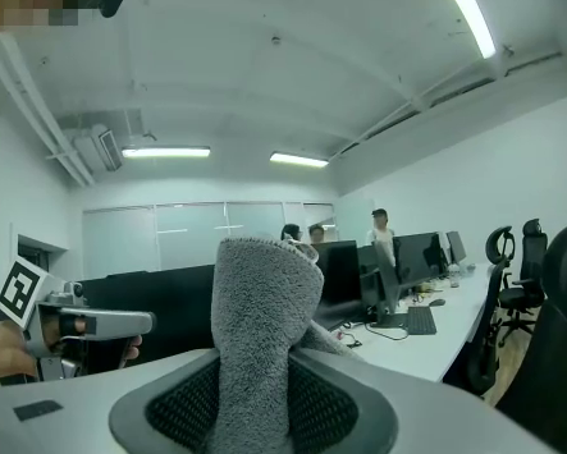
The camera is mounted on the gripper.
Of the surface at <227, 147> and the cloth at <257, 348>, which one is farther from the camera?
The surface at <227, 147>.
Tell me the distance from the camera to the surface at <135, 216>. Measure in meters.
2.44 m.
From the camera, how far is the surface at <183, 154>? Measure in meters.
2.37 m.
